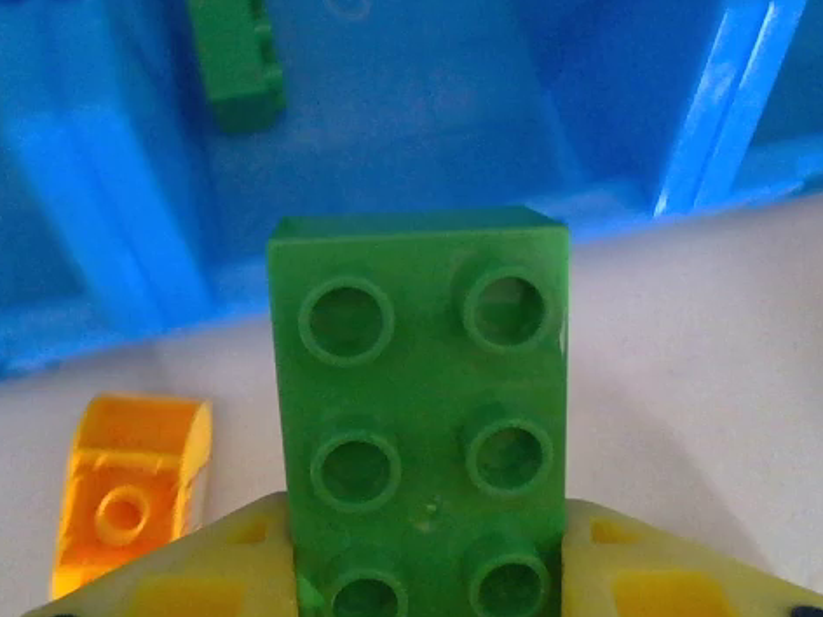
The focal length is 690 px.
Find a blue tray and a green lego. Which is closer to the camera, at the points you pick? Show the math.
Blue tray: at (593, 46), depth ≈ 21.4 cm
Green lego: at (419, 325), depth ≈ 7.2 cm
Comparison: 7.2 < 21.4
Closer to the camera: green lego
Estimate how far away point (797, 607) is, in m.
0.063
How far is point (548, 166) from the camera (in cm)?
25.5
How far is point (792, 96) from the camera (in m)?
0.276
